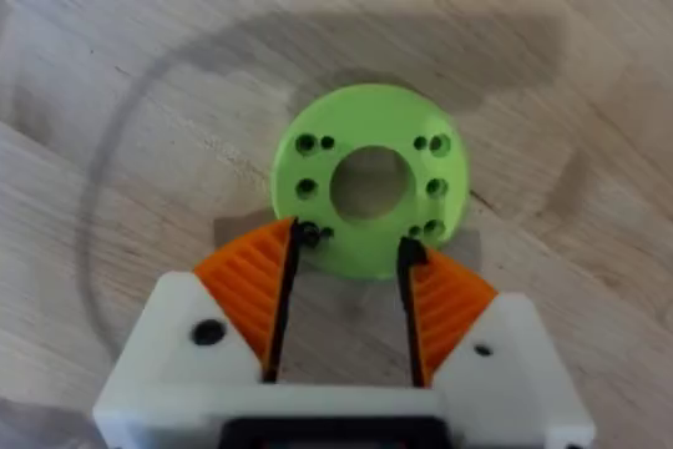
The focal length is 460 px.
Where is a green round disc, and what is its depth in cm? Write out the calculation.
Pixel: (365, 116)
Endpoints: (303, 221), (451, 124)
Apparent size = √((451 − 303)² + (221 − 124)²) = 177 px
Physical size ≈ 7.7 cm
Depth = focal length × physical size ÷ apparent size = 460 × 7.7 ÷ 177 = 20.0 cm
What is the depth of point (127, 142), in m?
0.204
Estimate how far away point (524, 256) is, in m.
0.236
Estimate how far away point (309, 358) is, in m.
0.241
